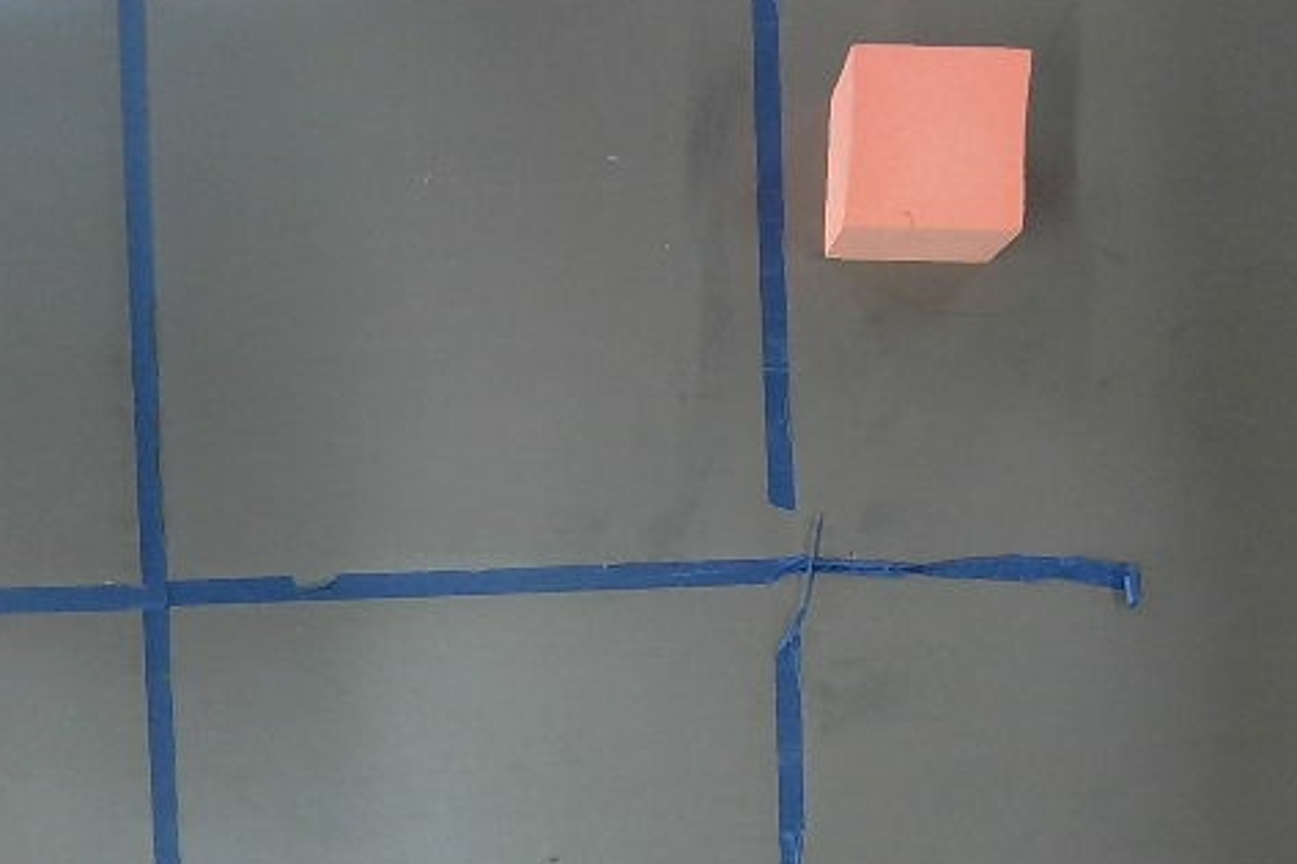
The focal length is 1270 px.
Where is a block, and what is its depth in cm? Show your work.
Pixel: (925, 165)
Opposite edges: (924, 259), (931, 47)
Size in the image = sqrt((931 - 924)^2 + (259 - 47)^2) = 212 px
Physical size: about 7.0 cm
Depth = focal length * physical size / size in the image = 1270 * 7.0 / 212 = 41.9 cm
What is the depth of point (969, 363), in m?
0.482
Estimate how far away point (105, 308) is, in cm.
48.7
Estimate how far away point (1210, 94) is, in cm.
47.7
